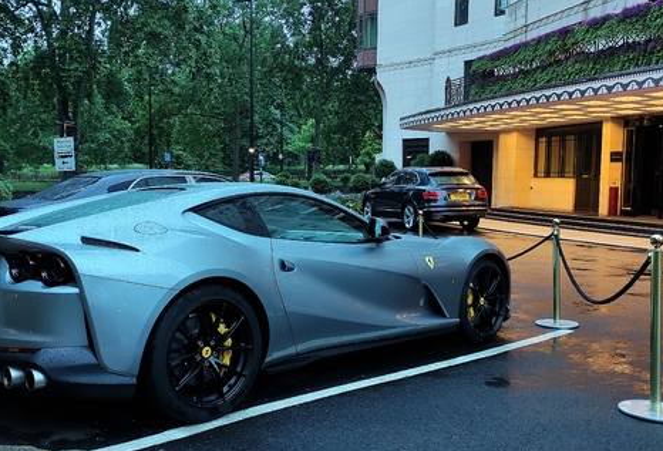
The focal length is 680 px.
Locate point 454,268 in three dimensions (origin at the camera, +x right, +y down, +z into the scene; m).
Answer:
(1.02, 0.36, 5.70)

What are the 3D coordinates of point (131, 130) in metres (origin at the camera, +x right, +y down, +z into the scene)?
(-18.59, -8.86, 61.89)

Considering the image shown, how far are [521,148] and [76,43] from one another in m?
18.5

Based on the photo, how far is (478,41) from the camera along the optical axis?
29.9 meters

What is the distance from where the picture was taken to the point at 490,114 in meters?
21.9

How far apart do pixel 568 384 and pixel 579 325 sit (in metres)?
2.18

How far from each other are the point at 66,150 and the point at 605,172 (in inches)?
613

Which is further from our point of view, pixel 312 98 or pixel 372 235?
pixel 312 98

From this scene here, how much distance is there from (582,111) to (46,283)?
19.2m

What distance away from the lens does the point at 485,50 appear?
97.1ft

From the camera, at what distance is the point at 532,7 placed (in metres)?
25.9

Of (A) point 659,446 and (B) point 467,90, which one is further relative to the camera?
(B) point 467,90

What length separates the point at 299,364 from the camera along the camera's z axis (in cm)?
458

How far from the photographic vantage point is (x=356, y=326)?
16.0 ft

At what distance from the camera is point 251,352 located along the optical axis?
4.18 metres

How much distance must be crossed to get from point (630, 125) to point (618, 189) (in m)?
1.94

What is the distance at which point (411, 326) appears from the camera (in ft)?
17.4

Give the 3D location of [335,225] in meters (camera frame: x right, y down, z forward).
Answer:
(0.02, 0.00, 5.11)

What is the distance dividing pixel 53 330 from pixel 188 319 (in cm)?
77

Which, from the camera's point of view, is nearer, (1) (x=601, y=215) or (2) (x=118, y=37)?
(1) (x=601, y=215)

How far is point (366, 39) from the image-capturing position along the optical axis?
3824 centimetres

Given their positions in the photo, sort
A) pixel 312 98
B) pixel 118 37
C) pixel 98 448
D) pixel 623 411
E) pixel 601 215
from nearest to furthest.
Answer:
1. pixel 98 448
2. pixel 623 411
3. pixel 601 215
4. pixel 118 37
5. pixel 312 98

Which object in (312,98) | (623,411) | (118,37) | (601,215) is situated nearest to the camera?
(623,411)
